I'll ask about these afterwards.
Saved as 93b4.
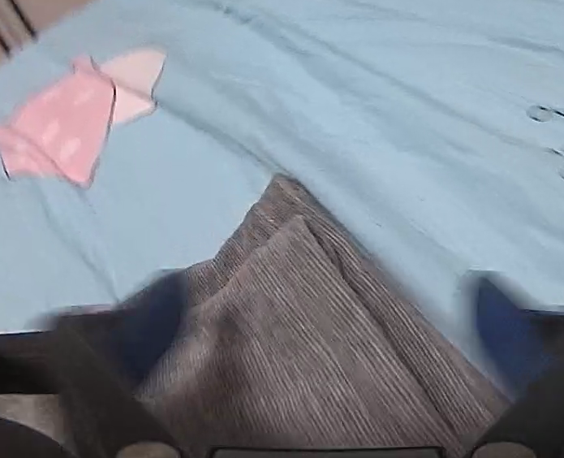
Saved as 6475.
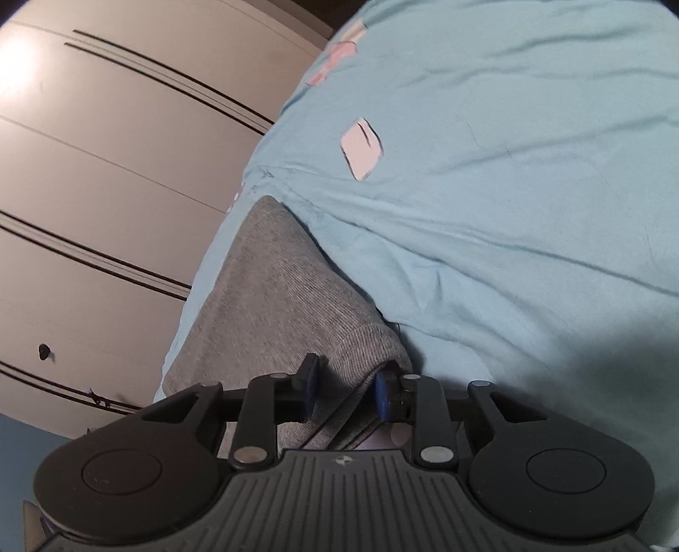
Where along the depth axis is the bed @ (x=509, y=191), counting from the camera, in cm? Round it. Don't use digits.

Fourteen centimetres

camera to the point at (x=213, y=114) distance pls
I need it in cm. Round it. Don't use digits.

One hundred twenty-five centimetres

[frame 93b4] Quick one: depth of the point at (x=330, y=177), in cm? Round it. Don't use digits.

Twenty-three centimetres

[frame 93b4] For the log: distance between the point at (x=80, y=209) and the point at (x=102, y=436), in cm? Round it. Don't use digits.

Twenty-three centimetres

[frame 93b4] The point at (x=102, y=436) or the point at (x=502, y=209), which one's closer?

The point at (x=102, y=436)

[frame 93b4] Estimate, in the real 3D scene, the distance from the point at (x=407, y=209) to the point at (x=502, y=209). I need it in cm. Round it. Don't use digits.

Three centimetres

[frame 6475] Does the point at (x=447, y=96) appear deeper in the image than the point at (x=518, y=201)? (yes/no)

Yes

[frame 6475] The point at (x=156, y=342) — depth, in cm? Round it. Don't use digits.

One hundred sixty-one centimetres

